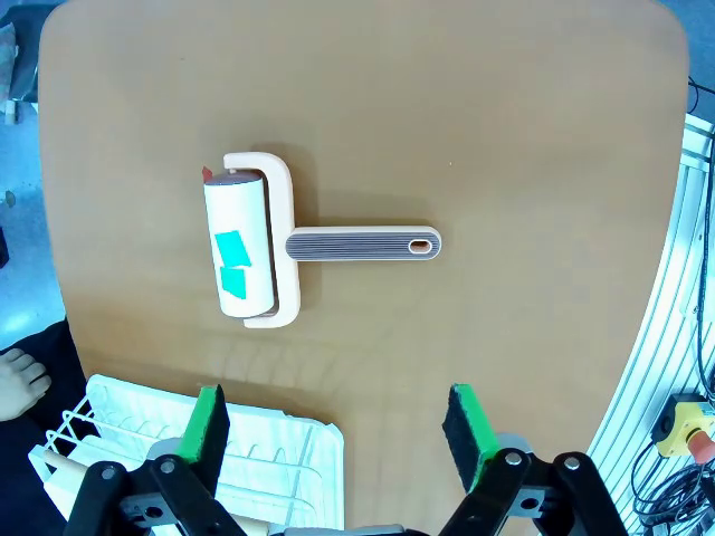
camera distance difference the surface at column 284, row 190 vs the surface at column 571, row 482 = 19.4 cm.
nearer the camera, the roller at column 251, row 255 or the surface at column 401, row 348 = The roller at column 251, row 255.
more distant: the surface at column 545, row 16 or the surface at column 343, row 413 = The surface at column 343, row 413.
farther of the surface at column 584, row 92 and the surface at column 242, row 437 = The surface at column 242, row 437.
